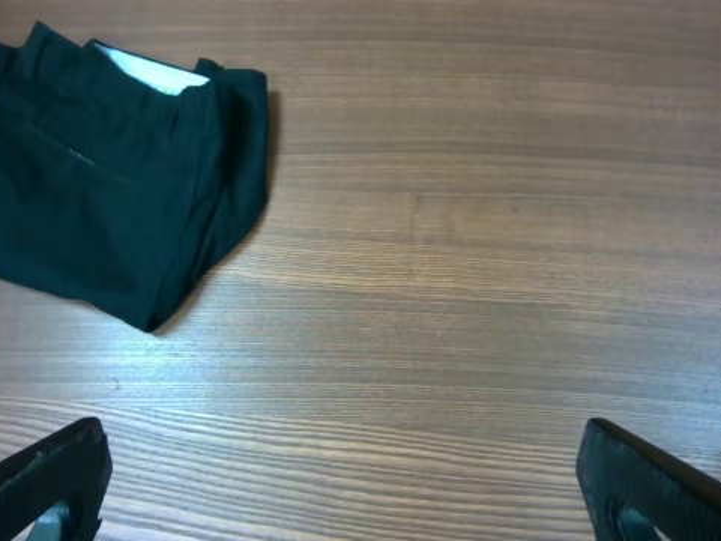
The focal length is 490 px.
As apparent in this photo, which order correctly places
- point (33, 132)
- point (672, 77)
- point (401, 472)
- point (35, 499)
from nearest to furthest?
1. point (35, 499)
2. point (401, 472)
3. point (33, 132)
4. point (672, 77)

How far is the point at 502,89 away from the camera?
51.8 centimetres

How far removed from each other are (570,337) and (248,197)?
0.324 m

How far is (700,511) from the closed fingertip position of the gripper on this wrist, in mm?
57

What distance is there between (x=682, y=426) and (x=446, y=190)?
29.6cm

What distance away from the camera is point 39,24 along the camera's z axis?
1.549 feet

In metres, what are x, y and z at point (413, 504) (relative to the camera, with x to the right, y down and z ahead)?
(0.044, 0.195, 0.405)

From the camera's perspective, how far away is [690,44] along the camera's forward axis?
537mm

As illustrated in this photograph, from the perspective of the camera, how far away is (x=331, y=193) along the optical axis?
1.584 ft

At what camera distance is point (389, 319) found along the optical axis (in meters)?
0.448

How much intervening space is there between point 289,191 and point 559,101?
0.298 m

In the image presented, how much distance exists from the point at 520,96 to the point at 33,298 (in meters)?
0.524

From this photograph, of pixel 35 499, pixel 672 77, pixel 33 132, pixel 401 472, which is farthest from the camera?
pixel 672 77

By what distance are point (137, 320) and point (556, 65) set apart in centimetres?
49.8

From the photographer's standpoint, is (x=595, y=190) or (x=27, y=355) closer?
(x=27, y=355)

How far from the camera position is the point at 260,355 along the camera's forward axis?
437 mm

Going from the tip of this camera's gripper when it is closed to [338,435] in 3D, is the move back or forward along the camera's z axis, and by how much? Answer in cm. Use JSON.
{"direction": "forward", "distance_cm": 32.5}

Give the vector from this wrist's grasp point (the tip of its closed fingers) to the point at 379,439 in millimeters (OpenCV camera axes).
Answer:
(19, 111, 324)

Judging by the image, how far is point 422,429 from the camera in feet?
1.385

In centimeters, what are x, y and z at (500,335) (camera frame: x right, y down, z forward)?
(12.7, 5.9, 44.6)

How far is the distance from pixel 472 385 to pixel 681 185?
0.966 feet

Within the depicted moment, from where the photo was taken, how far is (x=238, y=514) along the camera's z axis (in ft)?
1.313

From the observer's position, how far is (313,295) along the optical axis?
17.85 inches

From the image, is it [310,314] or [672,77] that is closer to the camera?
[310,314]

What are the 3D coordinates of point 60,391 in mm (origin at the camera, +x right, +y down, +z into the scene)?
(-267, 108, 424)

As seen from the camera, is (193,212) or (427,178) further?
(427,178)

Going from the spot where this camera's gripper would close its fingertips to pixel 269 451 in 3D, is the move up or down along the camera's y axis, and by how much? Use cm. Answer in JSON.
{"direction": "down", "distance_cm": 12.1}
